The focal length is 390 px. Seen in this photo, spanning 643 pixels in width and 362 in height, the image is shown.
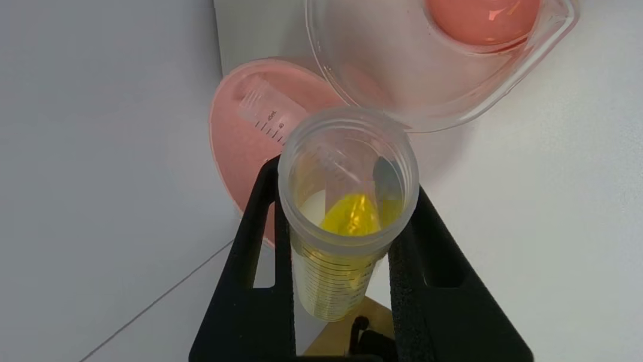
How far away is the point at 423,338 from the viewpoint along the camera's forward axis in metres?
0.07

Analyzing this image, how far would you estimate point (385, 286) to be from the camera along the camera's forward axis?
1.211 feet

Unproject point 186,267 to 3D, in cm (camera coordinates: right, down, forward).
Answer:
(-14.4, 9.1, 40.2)

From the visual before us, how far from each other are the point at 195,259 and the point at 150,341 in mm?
95

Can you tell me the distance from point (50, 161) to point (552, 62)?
1.014 ft

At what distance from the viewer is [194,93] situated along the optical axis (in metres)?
0.33

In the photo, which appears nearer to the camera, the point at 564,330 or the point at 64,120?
the point at 64,120

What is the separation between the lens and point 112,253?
1.044 ft

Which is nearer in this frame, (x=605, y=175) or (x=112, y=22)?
(x=605, y=175)

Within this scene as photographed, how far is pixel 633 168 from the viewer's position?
0.684ft

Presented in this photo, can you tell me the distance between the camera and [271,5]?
0.931 feet

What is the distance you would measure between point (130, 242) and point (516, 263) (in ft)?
1.01

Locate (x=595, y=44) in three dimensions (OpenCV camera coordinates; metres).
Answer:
(0.132, -0.066, 0.192)

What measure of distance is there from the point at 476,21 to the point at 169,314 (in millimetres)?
389

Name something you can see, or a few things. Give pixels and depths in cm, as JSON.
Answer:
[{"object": "pink bowl", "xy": [237, 149], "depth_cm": 29.4}, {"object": "empty graduated tube", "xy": [268, 110], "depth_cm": 25.0}]

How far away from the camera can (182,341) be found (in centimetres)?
43.8

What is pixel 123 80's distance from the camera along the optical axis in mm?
272

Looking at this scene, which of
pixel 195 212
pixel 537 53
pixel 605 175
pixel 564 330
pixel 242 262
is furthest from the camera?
pixel 195 212
